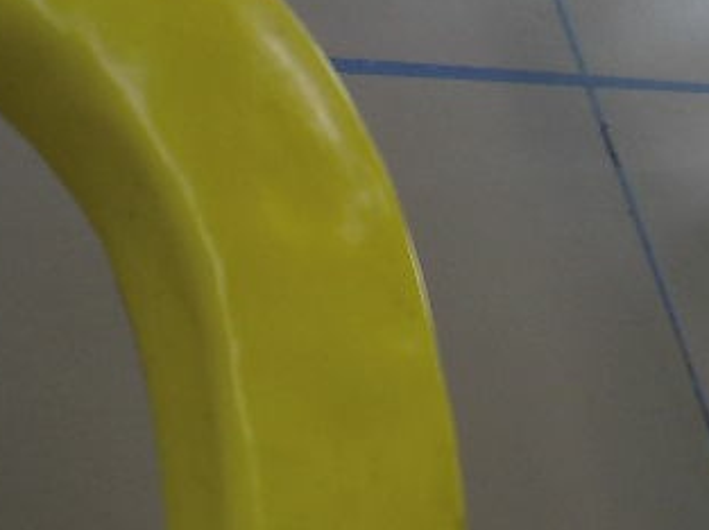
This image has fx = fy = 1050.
<question>What's the distance from my viewpoint to pixel <499, 252>?</question>
<answer>In this image, the depth of pixel <499, 252> is roughly 71.0 centimeters.</answer>
<question>Tell me if pixel <476, 252> is beyond 40 centimeters from the camera. True or false?</question>
<answer>True</answer>
<question>Who is nearer to the camera, pixel <21, 107> or pixel <524, 440>?</question>
<answer>Between pixel <21, 107> and pixel <524, 440>, the one that comes first in depth is pixel <21, 107>.</answer>
<question>Give me the range from the camera to pixel <510, 132>.</question>
<answer>From the viewpoint of this photo, pixel <510, 132> is 77.4 centimeters away.</answer>
